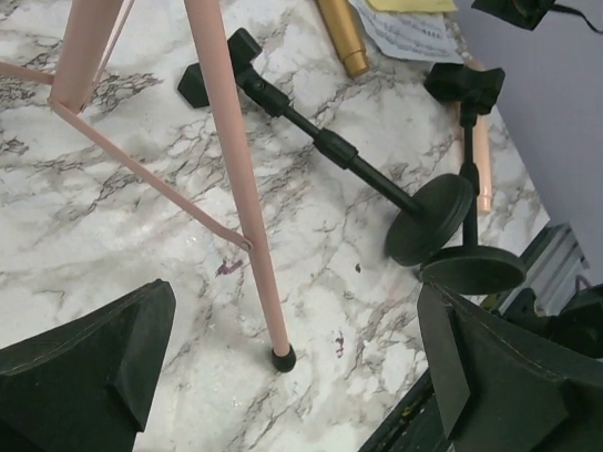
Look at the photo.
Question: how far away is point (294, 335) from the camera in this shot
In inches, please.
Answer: Roughly 15.3 in from the viewpoint.

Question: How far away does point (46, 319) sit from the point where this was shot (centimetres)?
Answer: Somewhere near 28.4 cm.

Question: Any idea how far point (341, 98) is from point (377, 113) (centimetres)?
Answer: Somewhere around 5.7 cm.

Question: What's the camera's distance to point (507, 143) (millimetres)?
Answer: 719 mm or so.

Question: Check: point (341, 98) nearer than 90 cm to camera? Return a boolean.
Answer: true

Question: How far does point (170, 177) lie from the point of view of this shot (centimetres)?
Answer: Its depth is about 36.0 cm.

